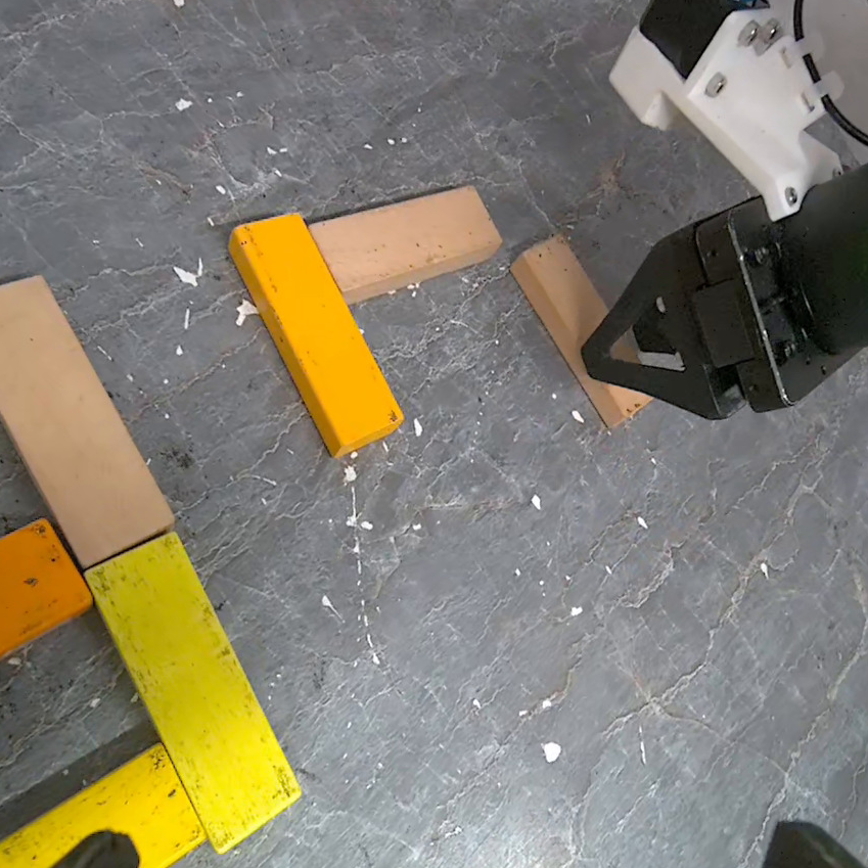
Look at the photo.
* **the orange-yellow block at x=282, y=266 longest dimension (m):** 0.092
* **estimated width of the orange-yellow block at x=282, y=266 (m):** 0.031
* **sensor-to-orange-yellow block at x=282, y=266 distance (m):** 0.264
